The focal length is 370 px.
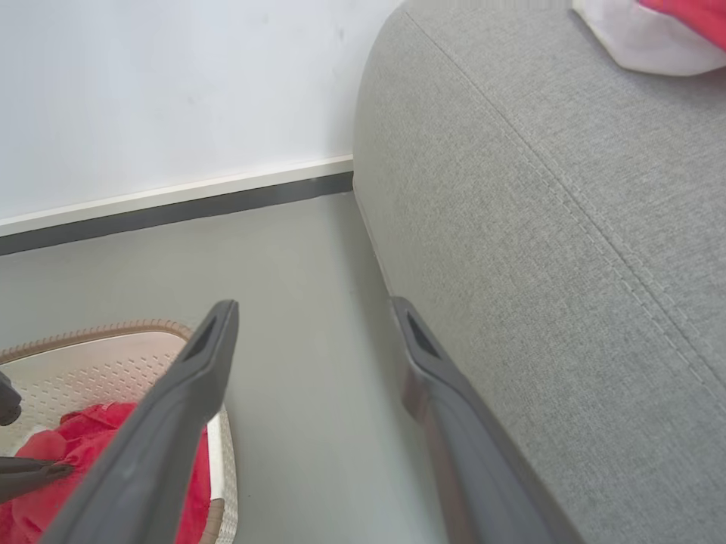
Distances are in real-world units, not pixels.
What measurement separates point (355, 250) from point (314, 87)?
24.5 centimetres

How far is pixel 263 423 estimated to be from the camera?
0.439m

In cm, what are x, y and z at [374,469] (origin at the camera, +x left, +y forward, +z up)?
(-1.4, 40.4, -22.2)

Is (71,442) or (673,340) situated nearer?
(673,340)

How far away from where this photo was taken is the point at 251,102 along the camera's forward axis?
0.535m

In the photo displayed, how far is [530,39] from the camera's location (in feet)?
0.866

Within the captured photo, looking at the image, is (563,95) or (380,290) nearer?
(563,95)

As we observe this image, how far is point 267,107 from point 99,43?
0.217m

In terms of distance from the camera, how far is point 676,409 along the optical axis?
144 millimetres

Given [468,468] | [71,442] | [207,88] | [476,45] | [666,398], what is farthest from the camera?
[207,88]

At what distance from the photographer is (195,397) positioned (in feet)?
0.266

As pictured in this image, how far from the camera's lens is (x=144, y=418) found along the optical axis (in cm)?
7.1

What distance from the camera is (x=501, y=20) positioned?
28.8cm

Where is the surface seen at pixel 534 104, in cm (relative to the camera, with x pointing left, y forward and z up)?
(-9.9, 23.3, 9.7)

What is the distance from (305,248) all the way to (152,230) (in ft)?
0.944

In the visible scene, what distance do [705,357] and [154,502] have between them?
0.602ft

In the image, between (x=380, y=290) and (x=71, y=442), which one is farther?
(x=380, y=290)

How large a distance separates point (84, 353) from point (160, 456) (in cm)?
38.1

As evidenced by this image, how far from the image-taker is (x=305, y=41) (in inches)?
19.69

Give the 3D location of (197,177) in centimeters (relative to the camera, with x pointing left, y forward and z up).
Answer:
(26.9, 59.4, 15.4)

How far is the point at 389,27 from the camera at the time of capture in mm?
386

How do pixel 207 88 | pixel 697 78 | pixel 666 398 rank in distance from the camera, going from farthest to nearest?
pixel 207 88
pixel 697 78
pixel 666 398

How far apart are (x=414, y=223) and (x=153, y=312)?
436 mm
